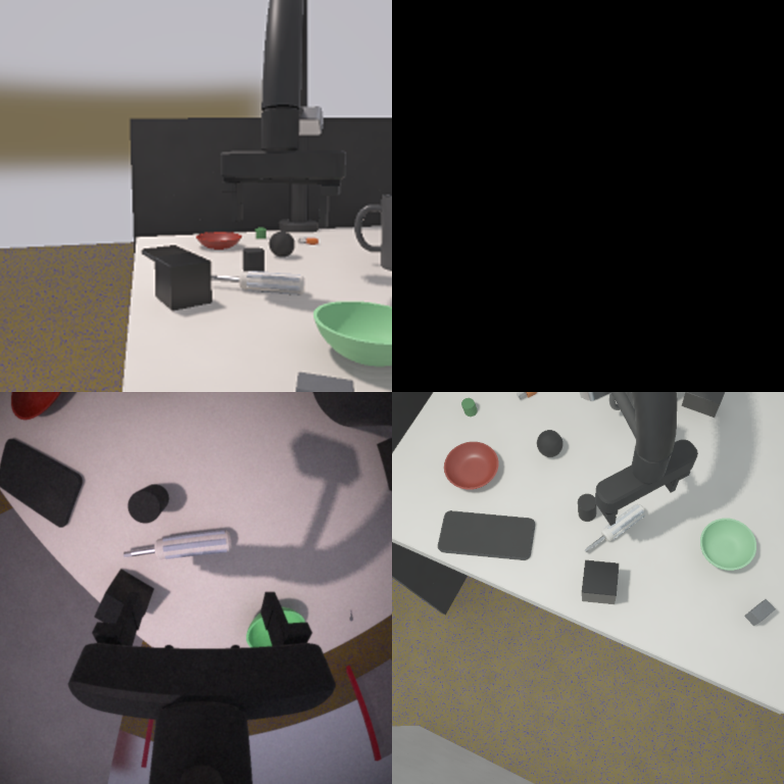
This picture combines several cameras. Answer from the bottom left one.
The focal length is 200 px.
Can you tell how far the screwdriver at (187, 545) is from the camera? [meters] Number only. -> 0.192
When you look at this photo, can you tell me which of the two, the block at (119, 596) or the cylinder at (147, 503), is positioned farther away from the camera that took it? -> block
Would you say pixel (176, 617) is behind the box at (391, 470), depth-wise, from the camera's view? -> yes
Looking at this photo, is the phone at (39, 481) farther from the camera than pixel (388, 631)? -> no
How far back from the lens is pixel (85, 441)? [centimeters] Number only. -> 14.7
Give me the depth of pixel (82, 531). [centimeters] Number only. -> 20.9
